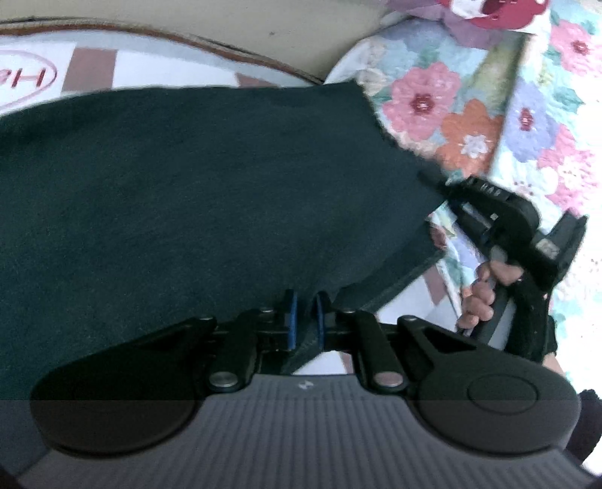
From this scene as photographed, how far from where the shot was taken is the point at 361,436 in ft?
0.143

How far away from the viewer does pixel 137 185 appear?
0.543 feet

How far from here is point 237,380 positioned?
6.1cm

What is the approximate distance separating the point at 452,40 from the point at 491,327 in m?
0.392

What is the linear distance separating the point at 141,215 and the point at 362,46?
1.203 ft

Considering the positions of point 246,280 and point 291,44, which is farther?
point 291,44

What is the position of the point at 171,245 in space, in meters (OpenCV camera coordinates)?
(-0.082, 0.005, 0.163)

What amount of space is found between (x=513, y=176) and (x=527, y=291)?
1.070ft

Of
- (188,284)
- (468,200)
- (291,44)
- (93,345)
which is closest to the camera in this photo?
(93,345)

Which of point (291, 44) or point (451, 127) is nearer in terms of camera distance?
point (291, 44)

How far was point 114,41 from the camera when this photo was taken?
18.8 centimetres

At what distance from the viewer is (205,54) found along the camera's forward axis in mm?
271

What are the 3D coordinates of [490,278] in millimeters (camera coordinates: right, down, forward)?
(175, 38, 224)

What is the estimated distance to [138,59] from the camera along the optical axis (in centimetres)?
20.5

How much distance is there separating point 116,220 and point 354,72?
0.363m

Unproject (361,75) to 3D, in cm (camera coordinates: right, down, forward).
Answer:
(8.3, -23.4, 36.0)

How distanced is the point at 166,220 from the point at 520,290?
0.281m

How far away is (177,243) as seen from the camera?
0.166 meters

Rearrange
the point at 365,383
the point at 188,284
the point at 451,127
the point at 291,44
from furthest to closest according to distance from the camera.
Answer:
the point at 451,127 > the point at 291,44 > the point at 188,284 > the point at 365,383

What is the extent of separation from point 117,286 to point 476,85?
56.5 centimetres

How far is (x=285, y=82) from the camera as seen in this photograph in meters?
0.349

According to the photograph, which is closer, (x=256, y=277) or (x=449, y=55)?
(x=256, y=277)

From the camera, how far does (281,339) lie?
0.096 m
